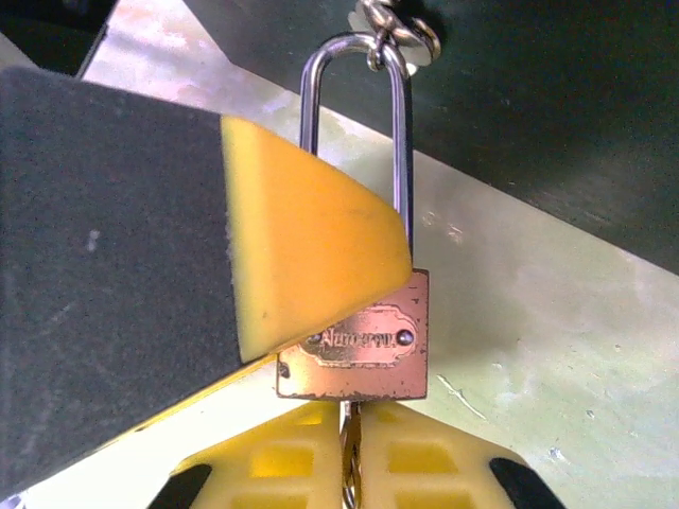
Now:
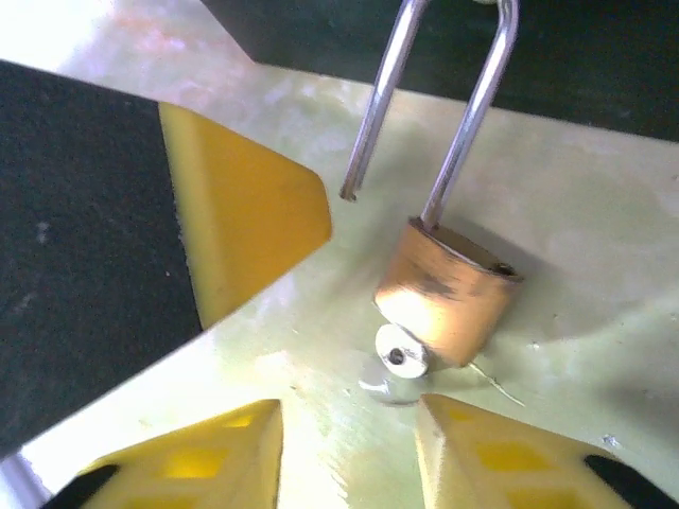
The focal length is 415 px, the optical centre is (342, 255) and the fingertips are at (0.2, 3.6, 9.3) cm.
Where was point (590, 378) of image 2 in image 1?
[543, 396]
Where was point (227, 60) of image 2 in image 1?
[227, 64]
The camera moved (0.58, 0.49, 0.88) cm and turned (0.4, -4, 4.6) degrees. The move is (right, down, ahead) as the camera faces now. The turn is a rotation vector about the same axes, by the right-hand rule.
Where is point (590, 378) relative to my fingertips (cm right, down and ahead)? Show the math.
In image 1: (543, 396)
Lens distortion: small
Corrected for the turn = (543, 396) rotated by (-0.4, 4, -4.6) degrees = (592, 386)
Parallax in y = 386 - 378 = 8 px, too small to triangulate
Estimated depth ≈ 9.8 cm
Right of the camera = (x - centre x) × depth / focal length = (590 - 342) × 9.8 / 415 = 5.9 cm
Down from the camera = (y - centre y) × depth / focal length = (378 - 255) × 9.8 / 415 = 2.9 cm
From the fingertips = (right, down, depth) - fingertips = (5.9, 2.9, 9.8) - (0.2, 3.6, 9.3) = (5.7, -0.7, 0.5) cm
Between the fingers? no
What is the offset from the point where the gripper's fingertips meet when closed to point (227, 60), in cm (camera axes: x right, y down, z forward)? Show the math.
In image 1: (227, 64)
Lens distortion: small
Corrected for the turn = (227, 64) rotated by (-0.4, 4, -4.6) degrees = (244, 79)
Parallax in y = 79 - 60 = 19 px
Pixels from centre = 79 - 255 = -176 px
Depth = (focal length × move down - pixels from centre × move ahead) / parallax = (415 × 0.49 - (-176) × 0.88) / 19 = (203.35 - (-154.88)) / 19 = 358.23 / 19 = 18.9 cm
Right of the camera = (x - centre x) × depth / focal length = (227 - 342) × 18.9 / 415 = -5.2 cm
Down from the camera = (y - centre y) × depth / focal length = (60 - 255) × 18.9 / 415 = -8.9 cm
From the fingertips = (right, down, depth) - fingertips = (-5.2, -8.9, 18.9) - (0.2, 3.6, 9.3) = (-5.4, -12.5, 9.6) cm
Between the fingers? no
